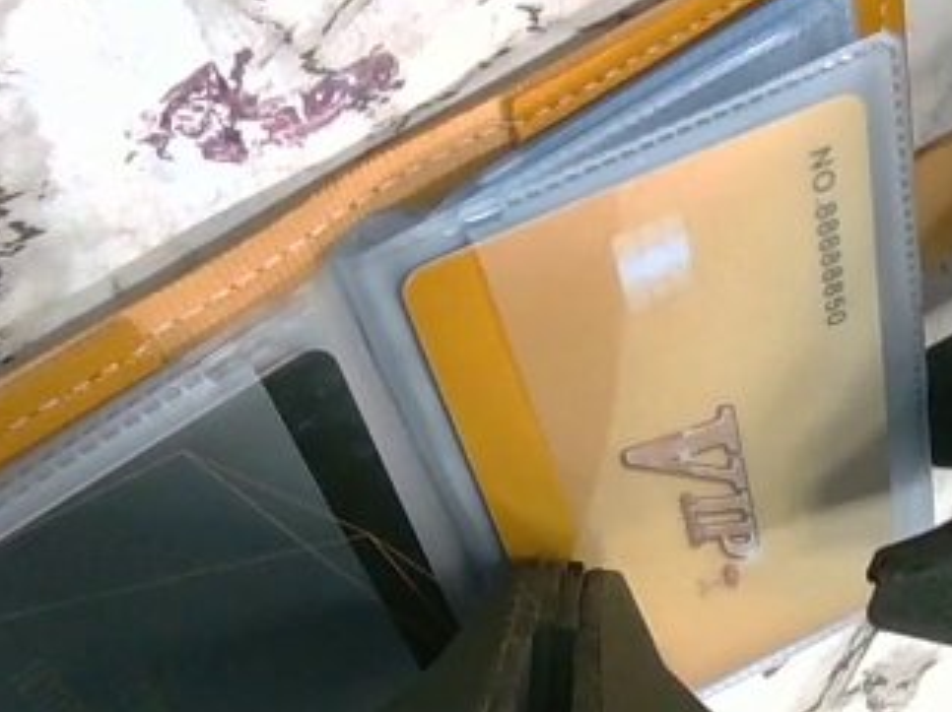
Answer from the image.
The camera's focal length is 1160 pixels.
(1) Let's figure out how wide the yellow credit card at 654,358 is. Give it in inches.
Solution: around 2.1in
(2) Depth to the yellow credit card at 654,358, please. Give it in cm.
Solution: around 13.5cm
